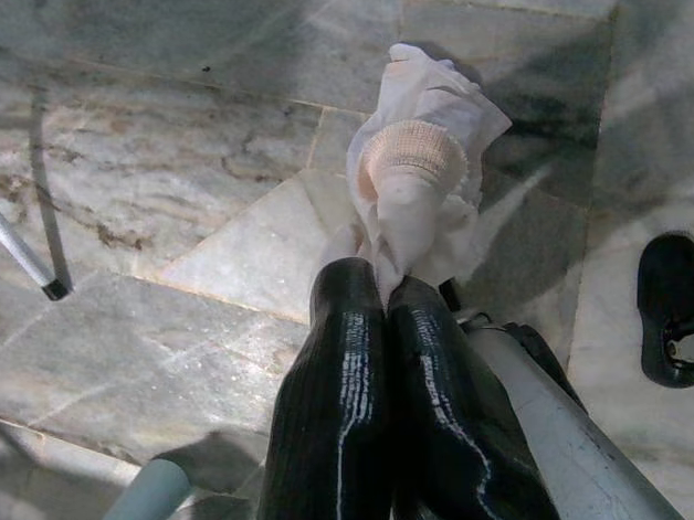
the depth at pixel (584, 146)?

approximately 57.7 cm

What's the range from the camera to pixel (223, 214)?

approximately 64.7 cm

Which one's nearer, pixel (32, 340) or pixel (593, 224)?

pixel (593, 224)

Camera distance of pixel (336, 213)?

approximately 62.0 cm

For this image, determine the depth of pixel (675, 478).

approximately 60.1 cm

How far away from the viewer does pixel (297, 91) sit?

approximately 61.7 cm

